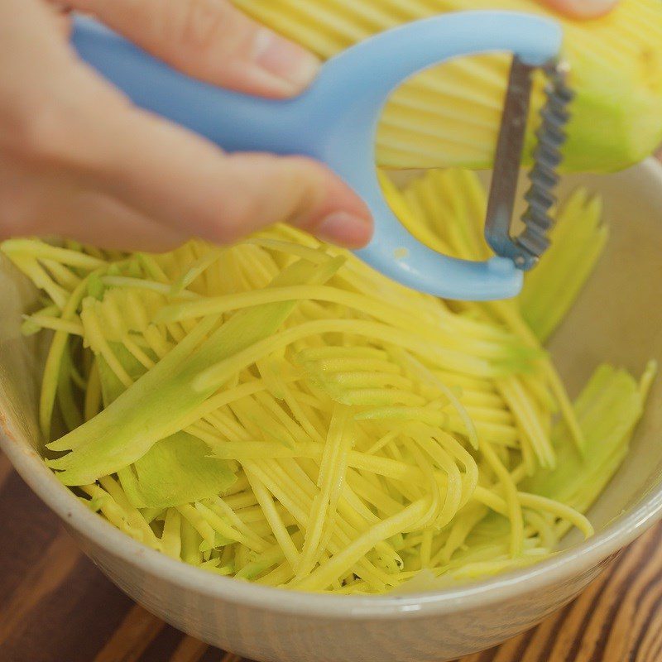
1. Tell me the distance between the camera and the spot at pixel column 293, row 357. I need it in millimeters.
383 mm
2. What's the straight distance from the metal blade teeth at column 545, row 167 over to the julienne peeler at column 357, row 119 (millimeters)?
50 mm
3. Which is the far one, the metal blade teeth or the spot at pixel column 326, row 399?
The spot at pixel column 326, row 399
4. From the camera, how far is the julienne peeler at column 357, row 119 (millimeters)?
295 mm
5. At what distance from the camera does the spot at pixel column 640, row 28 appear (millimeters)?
298 mm
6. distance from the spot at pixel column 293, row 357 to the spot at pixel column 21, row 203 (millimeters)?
118 mm
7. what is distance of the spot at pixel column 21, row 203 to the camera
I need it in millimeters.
287 mm
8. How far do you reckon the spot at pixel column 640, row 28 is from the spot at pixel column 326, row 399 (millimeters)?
148 mm
